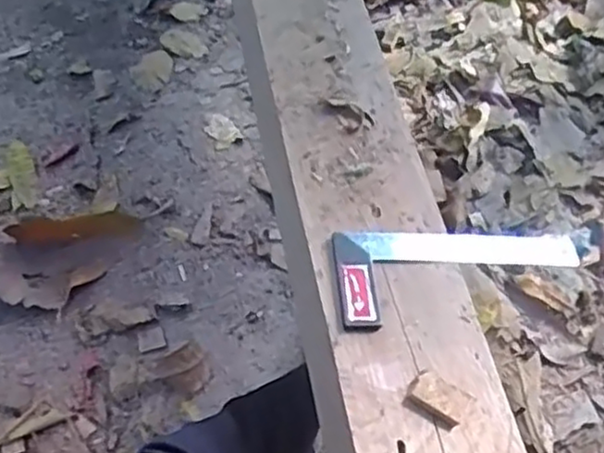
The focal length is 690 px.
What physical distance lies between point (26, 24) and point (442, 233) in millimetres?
1174

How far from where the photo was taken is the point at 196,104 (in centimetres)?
141.9

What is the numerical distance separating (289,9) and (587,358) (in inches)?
29.48

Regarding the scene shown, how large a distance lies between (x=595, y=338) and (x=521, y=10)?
77.8cm

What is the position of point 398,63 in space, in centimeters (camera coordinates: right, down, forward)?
(20.6, -35.0, 148.9)

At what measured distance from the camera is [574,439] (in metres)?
1.09

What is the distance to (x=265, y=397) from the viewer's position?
0.90 m

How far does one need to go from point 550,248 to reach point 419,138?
0.57 metres

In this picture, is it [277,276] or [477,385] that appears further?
[277,276]

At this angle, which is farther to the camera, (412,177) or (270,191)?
(270,191)

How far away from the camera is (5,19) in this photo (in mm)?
1523

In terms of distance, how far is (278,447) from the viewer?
81.3 cm

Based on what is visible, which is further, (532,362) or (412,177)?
(532,362)

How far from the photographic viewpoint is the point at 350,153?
875 mm

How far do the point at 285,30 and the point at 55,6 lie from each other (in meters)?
0.85

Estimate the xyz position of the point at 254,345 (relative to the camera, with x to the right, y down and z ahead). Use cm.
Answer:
(-7.8, 19.7, 114.7)

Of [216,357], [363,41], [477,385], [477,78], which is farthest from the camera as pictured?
[477,78]

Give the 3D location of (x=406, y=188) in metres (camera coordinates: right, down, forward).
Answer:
(0.127, -0.047, 0.849)

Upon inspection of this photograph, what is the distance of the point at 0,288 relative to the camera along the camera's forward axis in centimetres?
112.9

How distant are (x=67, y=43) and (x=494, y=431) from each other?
1201 mm

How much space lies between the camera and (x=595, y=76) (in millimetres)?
1491

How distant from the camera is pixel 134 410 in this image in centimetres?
106.1

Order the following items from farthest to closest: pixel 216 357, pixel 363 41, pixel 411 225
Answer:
1. pixel 216 357
2. pixel 363 41
3. pixel 411 225
